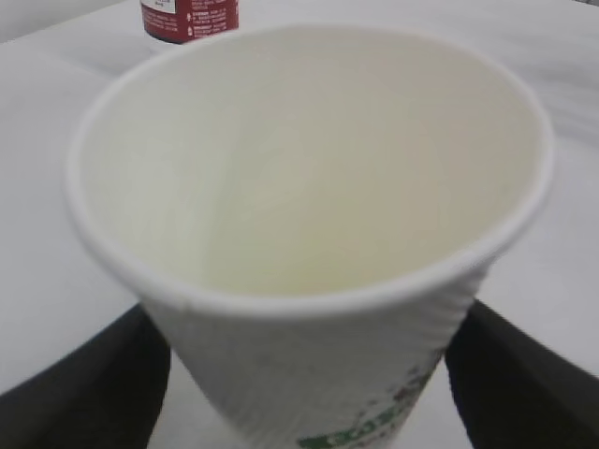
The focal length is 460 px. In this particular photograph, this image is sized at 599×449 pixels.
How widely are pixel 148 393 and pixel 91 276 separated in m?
0.131

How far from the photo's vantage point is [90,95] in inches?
12.96

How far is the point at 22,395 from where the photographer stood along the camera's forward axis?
0.238 feet

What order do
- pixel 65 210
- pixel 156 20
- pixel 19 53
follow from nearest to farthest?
pixel 65 210 < pixel 156 20 < pixel 19 53

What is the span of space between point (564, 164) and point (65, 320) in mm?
297

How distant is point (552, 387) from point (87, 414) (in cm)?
7.3

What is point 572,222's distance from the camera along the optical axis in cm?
25.7

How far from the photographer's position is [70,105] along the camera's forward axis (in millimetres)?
318

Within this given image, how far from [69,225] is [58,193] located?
0.029m

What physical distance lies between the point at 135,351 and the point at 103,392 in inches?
0.47

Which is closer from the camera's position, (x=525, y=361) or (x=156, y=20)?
(x=525, y=361)

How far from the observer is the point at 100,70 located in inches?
14.14

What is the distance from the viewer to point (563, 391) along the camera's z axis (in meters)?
0.072

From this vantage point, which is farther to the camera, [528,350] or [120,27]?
[120,27]

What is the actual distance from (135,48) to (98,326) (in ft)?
0.919

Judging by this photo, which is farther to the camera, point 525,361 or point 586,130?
point 586,130

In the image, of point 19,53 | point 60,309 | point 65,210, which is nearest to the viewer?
point 60,309

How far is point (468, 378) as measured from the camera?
0.095 metres

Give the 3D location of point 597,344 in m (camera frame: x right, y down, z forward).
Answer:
(0.127, 0.058, 0.197)

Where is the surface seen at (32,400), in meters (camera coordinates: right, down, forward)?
(-0.041, 0.029, 0.071)

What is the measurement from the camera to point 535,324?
20.4 centimetres

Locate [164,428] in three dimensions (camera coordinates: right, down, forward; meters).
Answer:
(-0.047, 0.077, 0.162)

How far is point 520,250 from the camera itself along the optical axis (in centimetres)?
23.7
